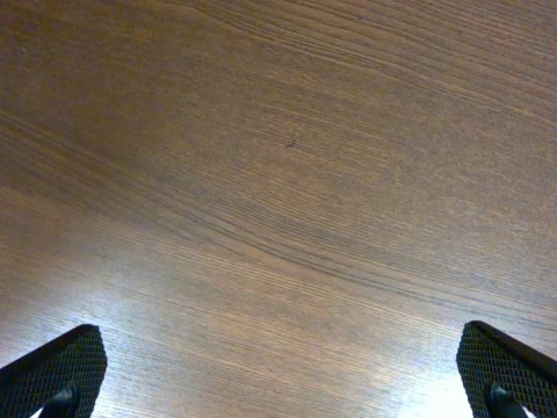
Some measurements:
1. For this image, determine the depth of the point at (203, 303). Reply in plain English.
That's 330 mm.
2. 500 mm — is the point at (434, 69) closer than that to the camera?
yes
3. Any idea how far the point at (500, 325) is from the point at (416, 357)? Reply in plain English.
76 mm
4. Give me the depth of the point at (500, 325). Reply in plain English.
It's about 313 mm away.
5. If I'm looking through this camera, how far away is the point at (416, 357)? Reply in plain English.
The depth is 324 mm.
